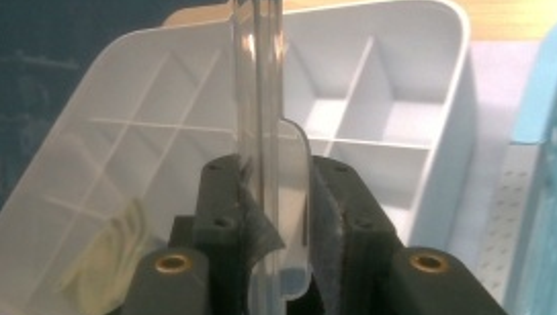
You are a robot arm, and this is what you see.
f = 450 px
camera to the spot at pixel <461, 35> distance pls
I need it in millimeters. 228 mm
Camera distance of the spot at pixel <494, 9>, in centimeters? 33.8 cm
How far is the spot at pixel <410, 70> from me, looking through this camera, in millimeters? 285 mm
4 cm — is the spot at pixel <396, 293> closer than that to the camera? no
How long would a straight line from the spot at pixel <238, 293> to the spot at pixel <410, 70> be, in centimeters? 24.0 cm
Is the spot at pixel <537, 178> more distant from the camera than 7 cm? yes
